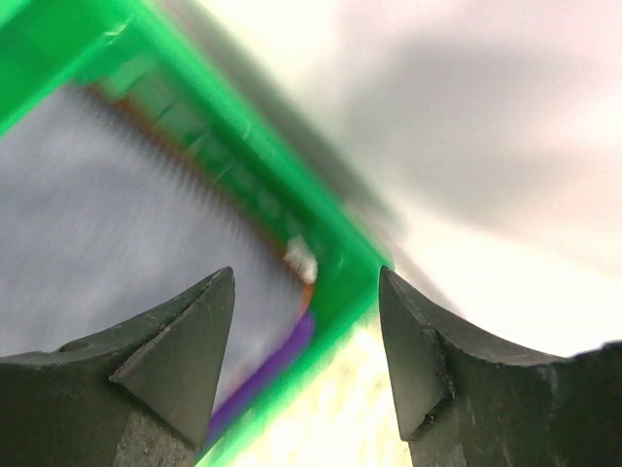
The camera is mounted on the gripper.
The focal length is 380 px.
Find: distance between gripper tips and the grey-blue towel at column 108, row 215.
(A) 0.15 m
(B) 0.24 m
(C) 0.07 m
(D) 0.10 m
(D) 0.10 m
